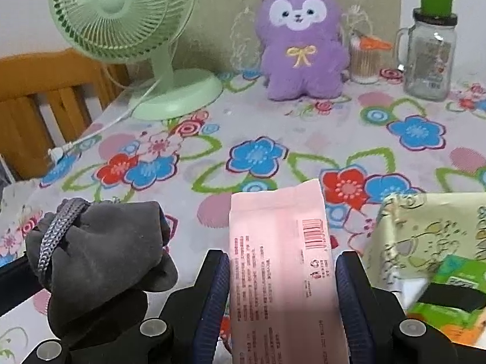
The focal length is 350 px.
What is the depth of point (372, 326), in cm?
7.9
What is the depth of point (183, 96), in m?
0.557
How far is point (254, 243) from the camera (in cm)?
13.2
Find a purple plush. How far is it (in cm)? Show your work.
Location: (305, 55)
Endpoints: (260, 42), (339, 33)
Apparent size = √((339 − 260)² + (42 − 33)²) = 80 px
Real size ≈ 12.7 cm
Depth = focal length × real size / apparent size = 350 × 12.7 / 80 = 55.6 cm
